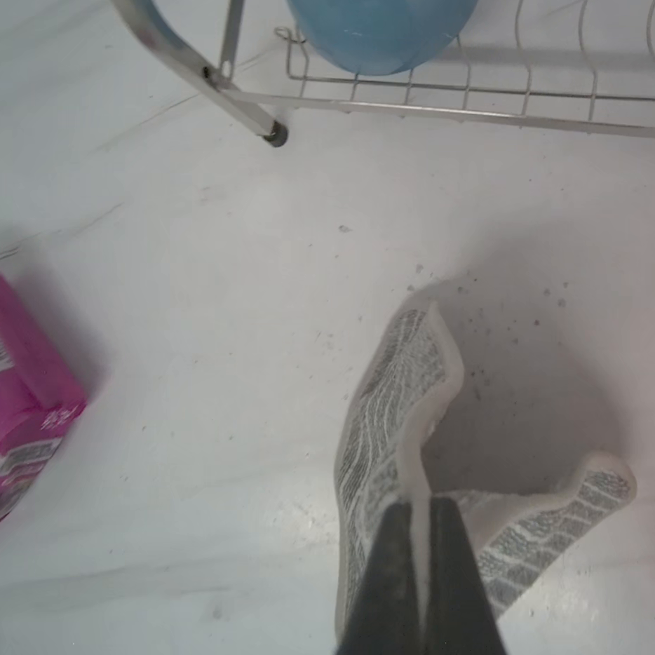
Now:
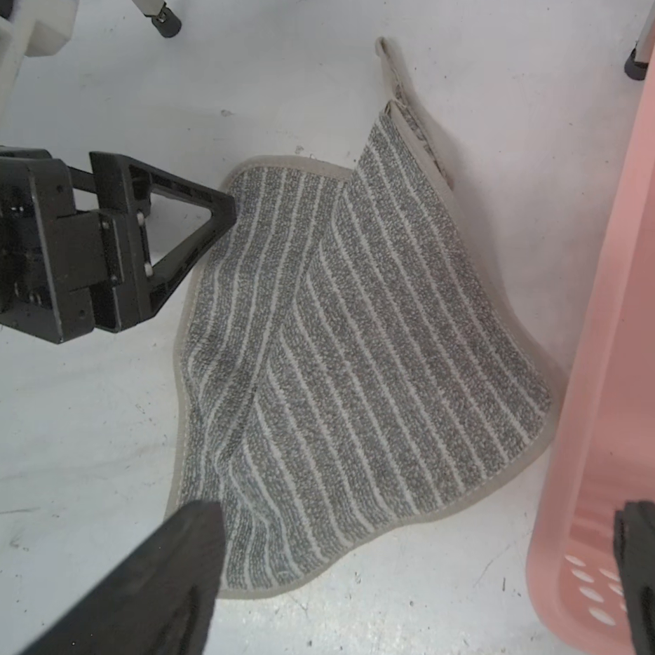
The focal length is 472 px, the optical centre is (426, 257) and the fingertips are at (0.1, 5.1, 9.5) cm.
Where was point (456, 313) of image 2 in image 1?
[586, 438]
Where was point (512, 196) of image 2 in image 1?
[636, 320]
